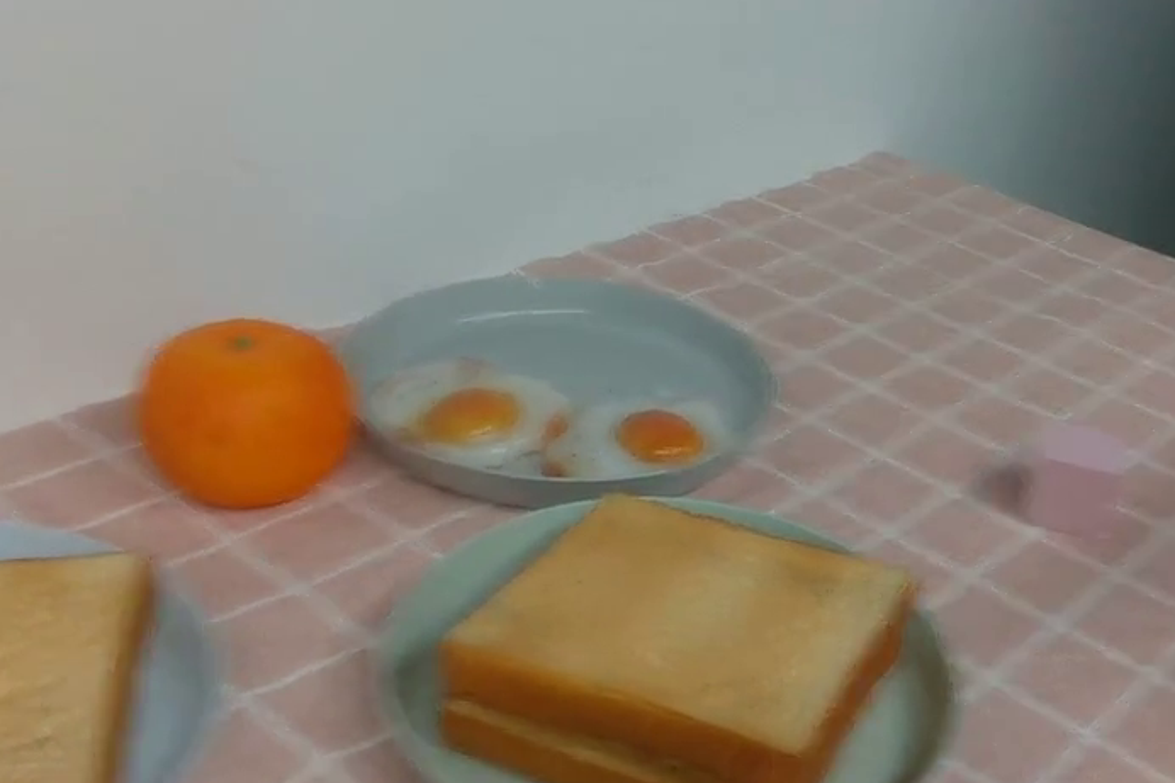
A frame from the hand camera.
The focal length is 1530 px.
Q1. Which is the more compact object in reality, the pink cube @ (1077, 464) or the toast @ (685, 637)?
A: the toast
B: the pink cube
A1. B

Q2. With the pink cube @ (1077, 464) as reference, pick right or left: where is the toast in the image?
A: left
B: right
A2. A

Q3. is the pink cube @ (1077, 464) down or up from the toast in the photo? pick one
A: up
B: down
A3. A

